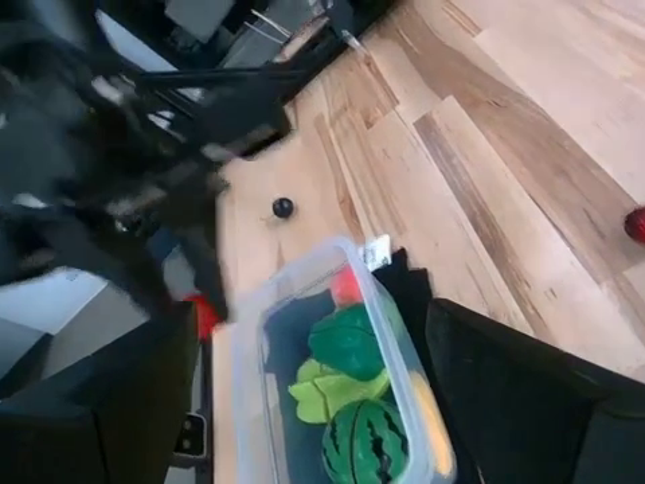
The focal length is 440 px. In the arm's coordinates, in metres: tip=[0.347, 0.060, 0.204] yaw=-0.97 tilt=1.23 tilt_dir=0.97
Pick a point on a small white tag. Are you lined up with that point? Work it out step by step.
Small white tag: pixel (374, 253)
Where the gripper would land, going straight down: (592, 471)
Gap right in the image: about -0.092 m
Gap up in the image: about 0.188 m
Image right, in the arm's axes = (cos(yaw), sin(yaw)) = (cos(-0.97), sin(-0.97)) = (0.565, -0.825)
Image up, in the arm's axes = (-sin(yaw), cos(yaw)) = (0.825, 0.565)
Move = gap right * image right + gap up * image up = -0.092 * (0.565, -0.825) + 0.188 * (0.825, 0.565) = (0.103, 0.182) m
New position = tip + move = (0.347, 0.060) + (0.103, 0.182) = (0.450, 0.242) m
Length of the move = sqrt(0.103^2 + 0.182^2) = 0.209 m
Lined up (within 0.02 m)? 0.209 >= 0.02, so no
